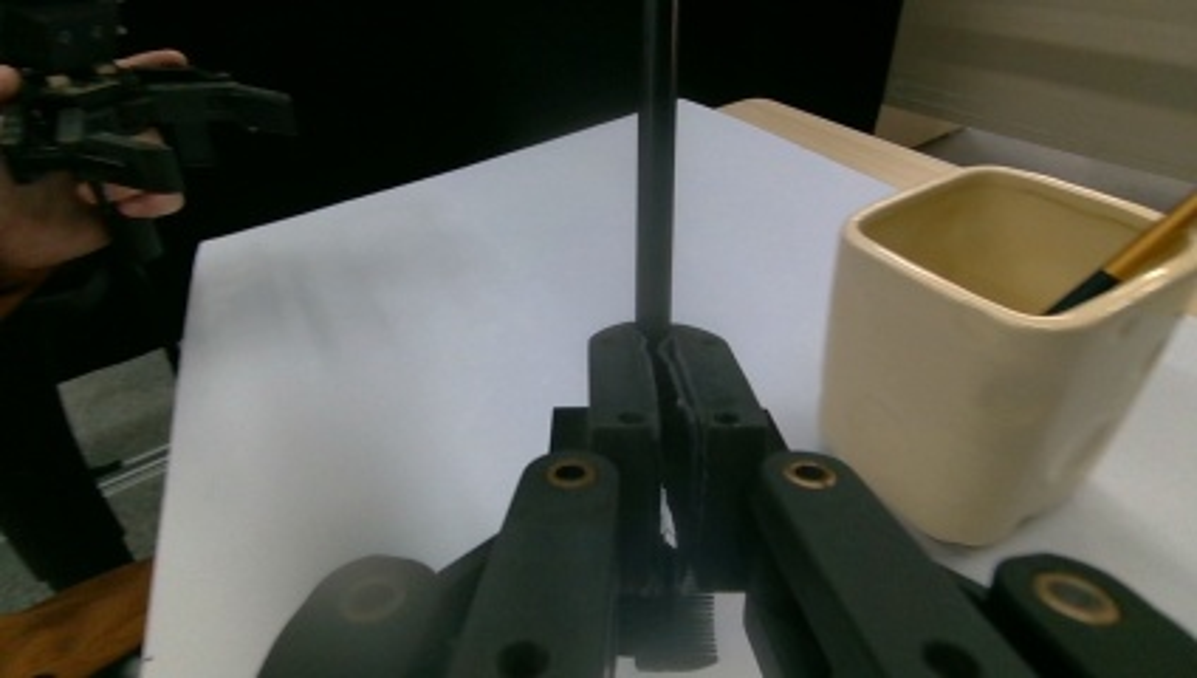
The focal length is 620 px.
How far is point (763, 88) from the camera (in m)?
1.20
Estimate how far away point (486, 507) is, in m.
0.28
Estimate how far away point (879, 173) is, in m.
0.51
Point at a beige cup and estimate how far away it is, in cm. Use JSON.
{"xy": [983, 388], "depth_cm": 17.8}
